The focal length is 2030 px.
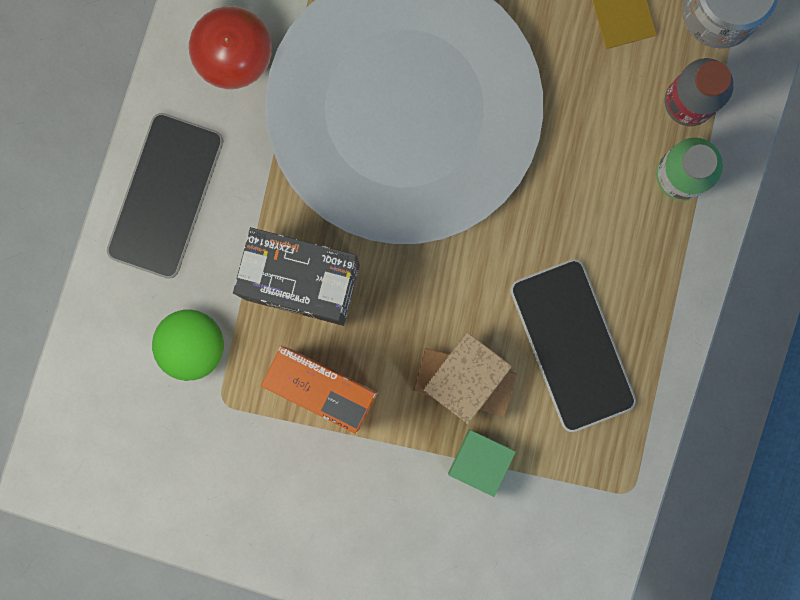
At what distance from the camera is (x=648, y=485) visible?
6.290 ft

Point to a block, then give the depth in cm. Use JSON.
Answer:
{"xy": [481, 463], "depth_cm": 187.1}

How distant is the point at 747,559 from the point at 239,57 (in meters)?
0.997

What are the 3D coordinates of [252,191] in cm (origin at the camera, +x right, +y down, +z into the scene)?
(-14.0, -10.3, 192.8)

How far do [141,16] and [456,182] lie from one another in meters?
0.883

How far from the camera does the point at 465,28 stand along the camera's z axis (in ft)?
6.314

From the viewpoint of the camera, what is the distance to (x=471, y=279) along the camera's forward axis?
1.925m

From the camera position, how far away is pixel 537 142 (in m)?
1.906

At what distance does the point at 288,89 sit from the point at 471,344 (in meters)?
0.301

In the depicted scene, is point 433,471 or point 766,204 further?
point 766,204

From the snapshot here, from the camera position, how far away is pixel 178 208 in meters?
1.920

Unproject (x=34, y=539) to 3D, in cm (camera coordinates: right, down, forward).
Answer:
(-47.6, 31.2, 264.0)

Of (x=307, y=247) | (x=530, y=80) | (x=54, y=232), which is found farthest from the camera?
(x=54, y=232)

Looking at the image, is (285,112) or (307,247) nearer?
(307,247)

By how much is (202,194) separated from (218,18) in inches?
6.64

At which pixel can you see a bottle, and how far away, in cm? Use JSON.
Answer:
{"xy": [689, 169], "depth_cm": 181.5}

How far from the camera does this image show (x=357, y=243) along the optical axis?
75.83 inches

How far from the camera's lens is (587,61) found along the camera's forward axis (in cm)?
193.3

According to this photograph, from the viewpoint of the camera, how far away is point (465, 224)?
1904 mm
